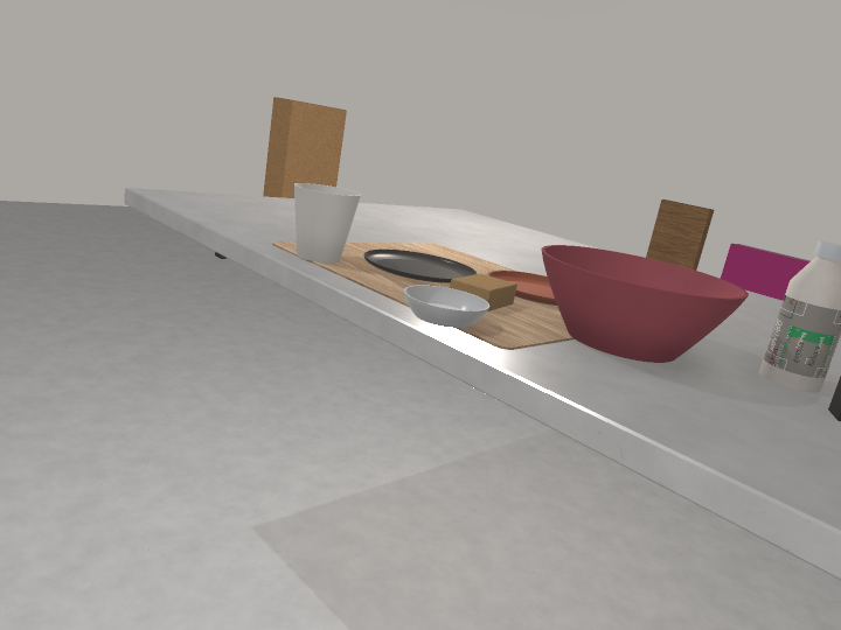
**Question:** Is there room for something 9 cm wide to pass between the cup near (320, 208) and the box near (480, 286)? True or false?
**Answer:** True.

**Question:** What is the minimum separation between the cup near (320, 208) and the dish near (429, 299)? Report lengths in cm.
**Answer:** 16

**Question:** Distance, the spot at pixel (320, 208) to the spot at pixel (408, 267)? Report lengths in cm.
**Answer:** 14

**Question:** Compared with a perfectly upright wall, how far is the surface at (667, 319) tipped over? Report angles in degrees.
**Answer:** 29

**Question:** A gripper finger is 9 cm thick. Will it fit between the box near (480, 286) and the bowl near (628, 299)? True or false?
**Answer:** False.

